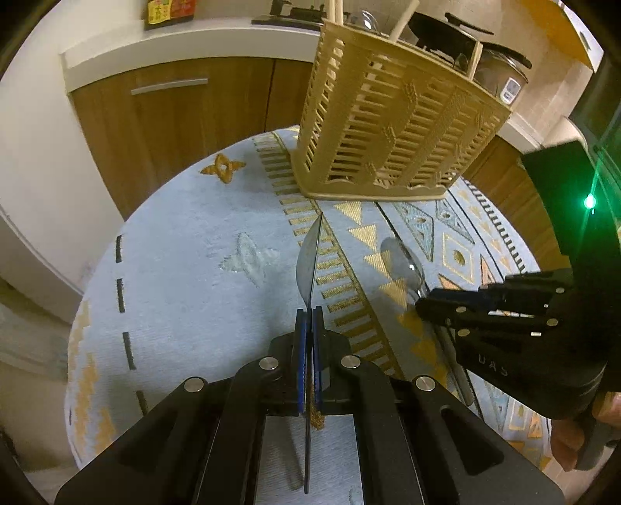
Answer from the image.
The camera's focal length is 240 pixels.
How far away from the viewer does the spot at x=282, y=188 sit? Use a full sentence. From where the picture was taken, the spot at x=282, y=188 is about 207 mm away.
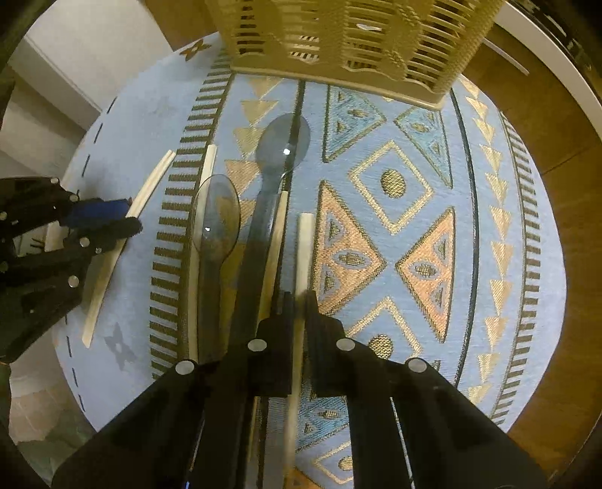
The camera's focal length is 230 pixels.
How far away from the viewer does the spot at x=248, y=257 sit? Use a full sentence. From where the picture was taken, the spot at x=248, y=257 is about 135 mm away.
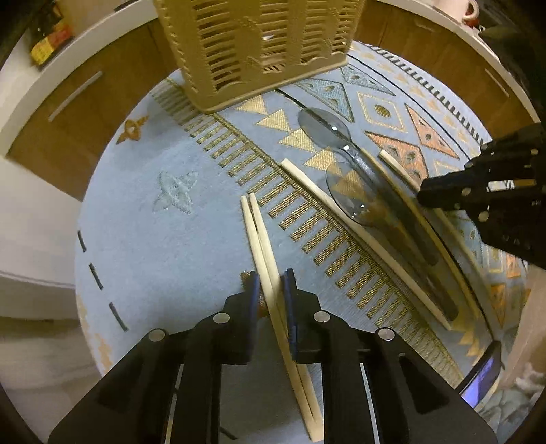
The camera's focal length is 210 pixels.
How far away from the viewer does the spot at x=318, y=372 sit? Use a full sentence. From where the picture was taken, the spot at x=318, y=372 is about 115 mm away.
